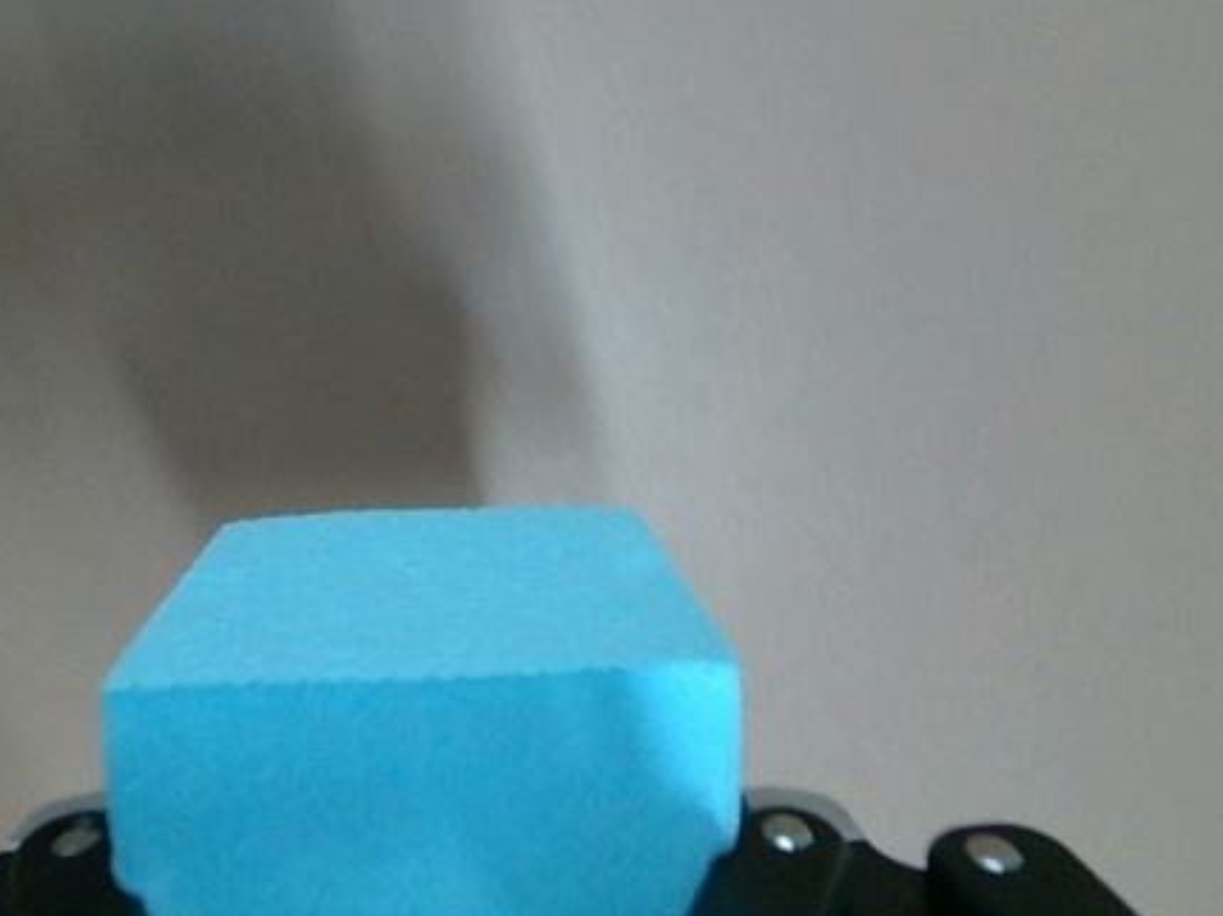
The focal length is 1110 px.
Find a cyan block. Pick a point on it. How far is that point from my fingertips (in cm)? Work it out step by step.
Where the fingertips would meet: pixel (446, 718), depth ≈ 16.4 cm
Cyan block: pixel (428, 746), depth ≈ 9.8 cm
Forward = object depth - fingertip depth = 9.8 - 16.4 = -6.6 cm
Right of the fingertips ≈ 0.3 cm
Down from the fingertips ≈ -2.2 cm
Total distance = sqrt(forward^2 + right^2 + down^2) = sqrt((-6.6)^2 + 0.3^2 + (-2.2)^2) = 7.0 cm
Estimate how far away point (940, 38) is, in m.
0.249
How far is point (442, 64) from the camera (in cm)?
23.7
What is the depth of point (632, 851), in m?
0.101
